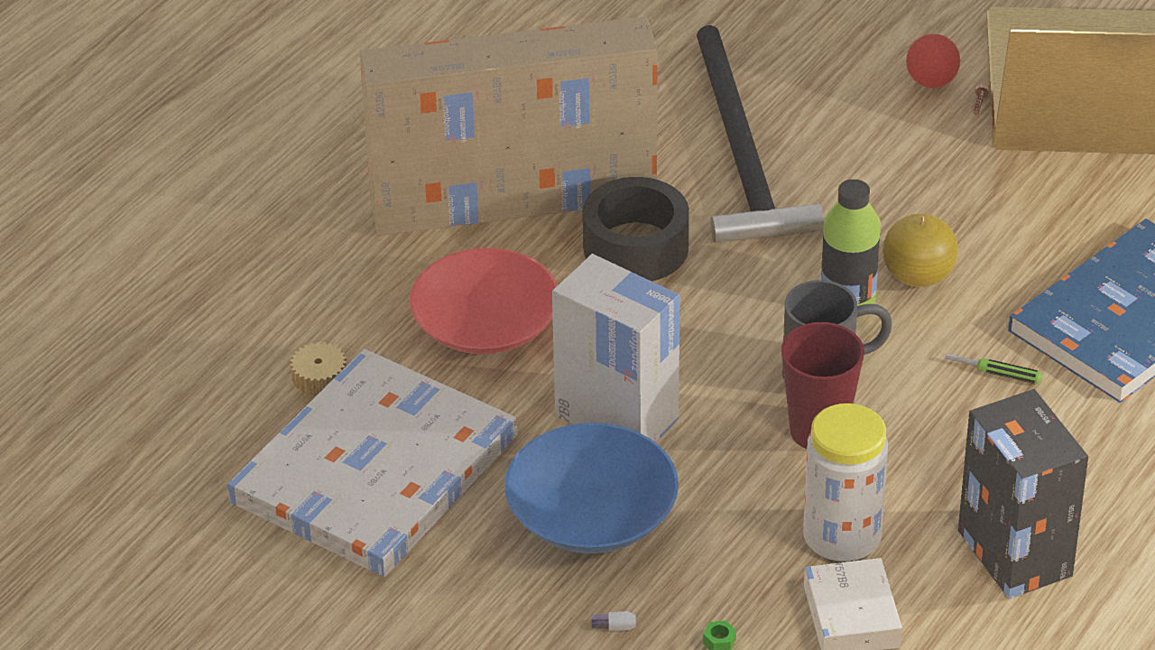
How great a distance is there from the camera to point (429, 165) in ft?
10.585

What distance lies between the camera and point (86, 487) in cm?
302.2

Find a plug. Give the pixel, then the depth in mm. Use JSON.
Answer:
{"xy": [614, 621], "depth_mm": 2877}

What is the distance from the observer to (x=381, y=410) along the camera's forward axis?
3.057 m

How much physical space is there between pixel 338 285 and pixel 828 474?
60.5 cm

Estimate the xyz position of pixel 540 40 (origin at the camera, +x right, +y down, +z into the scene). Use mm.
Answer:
(-36, -279, 3191)

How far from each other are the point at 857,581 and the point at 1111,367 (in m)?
0.378

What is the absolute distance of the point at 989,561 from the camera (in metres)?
2.919

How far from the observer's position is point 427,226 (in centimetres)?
327.9

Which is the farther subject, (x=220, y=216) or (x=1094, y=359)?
(x=220, y=216)

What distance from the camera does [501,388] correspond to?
3.112 m

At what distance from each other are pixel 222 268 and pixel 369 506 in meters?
0.392

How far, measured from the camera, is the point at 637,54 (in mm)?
3178

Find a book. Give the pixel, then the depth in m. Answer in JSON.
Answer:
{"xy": [1100, 316], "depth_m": 3.144}

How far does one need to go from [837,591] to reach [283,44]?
99.2cm

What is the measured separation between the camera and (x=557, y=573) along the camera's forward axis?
2.935 metres

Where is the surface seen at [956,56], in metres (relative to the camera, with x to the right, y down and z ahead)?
(0.397, -0.281, 3.410)
